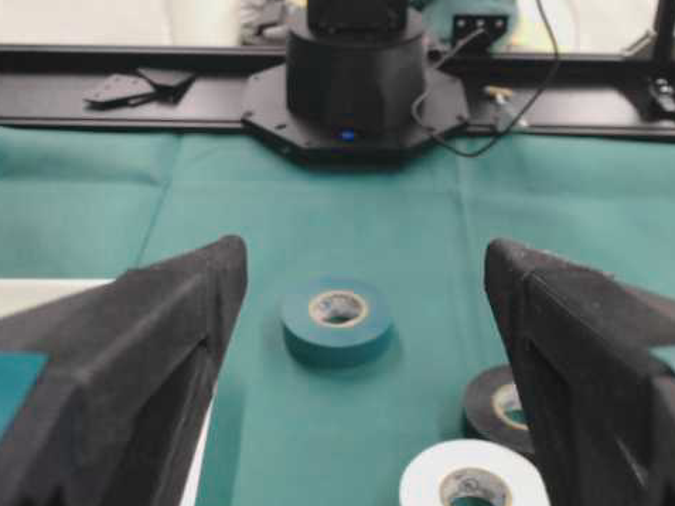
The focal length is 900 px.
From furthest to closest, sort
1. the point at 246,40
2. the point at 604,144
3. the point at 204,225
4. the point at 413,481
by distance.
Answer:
the point at 246,40, the point at 604,144, the point at 204,225, the point at 413,481

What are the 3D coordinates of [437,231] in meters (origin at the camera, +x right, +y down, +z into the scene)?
(0.077, -0.017, 0.691)

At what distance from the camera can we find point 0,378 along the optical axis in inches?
3.30

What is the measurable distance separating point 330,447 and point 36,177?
0.389 meters

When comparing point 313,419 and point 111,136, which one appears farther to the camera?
point 111,136

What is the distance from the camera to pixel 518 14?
1.083m

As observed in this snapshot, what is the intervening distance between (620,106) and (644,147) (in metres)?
0.097

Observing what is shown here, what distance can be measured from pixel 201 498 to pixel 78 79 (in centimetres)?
57.4

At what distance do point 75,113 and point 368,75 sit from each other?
0.293m

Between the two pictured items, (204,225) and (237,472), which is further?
(204,225)

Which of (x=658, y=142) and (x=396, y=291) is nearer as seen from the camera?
(x=396, y=291)

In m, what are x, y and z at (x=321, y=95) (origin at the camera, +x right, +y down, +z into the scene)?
(-0.013, -0.136, 0.771)

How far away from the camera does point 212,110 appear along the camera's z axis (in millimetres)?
856

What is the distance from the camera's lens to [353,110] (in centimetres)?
76.8

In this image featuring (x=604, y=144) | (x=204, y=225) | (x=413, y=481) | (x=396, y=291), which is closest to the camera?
(x=413, y=481)

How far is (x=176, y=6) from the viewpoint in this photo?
3.860ft

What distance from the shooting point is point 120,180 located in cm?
74.8

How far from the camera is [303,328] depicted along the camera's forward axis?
0.562m

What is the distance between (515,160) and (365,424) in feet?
1.140

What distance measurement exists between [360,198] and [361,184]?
2.2 cm

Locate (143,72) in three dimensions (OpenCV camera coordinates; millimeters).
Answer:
(-197, -184, 912)

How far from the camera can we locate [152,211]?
0.707m

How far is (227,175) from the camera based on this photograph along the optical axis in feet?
2.475
